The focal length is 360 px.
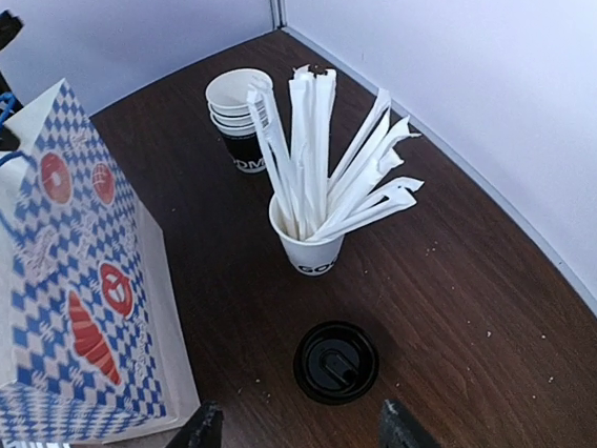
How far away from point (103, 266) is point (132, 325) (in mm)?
60

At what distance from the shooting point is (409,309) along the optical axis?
0.42 meters

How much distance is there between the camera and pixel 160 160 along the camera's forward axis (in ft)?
1.90

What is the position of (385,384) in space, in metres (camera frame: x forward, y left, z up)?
(0.376, -0.100, -0.184)

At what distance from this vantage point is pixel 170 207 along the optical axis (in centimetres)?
52.3

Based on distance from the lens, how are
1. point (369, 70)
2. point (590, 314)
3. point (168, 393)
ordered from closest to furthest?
1. point (168, 393)
2. point (590, 314)
3. point (369, 70)

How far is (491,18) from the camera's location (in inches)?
14.45

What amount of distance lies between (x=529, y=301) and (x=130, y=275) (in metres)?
0.49

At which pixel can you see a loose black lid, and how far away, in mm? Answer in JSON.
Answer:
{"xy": [335, 362], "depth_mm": 365}

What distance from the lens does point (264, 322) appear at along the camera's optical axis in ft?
1.39

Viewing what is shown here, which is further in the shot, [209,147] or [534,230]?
[209,147]

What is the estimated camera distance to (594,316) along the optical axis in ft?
1.27

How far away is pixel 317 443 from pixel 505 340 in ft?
0.87

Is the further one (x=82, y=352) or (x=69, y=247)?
(x=69, y=247)

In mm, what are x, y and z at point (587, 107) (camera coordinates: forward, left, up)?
(314, -344, 140)

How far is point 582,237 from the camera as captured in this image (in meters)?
0.40

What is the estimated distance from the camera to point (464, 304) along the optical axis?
0.42 m
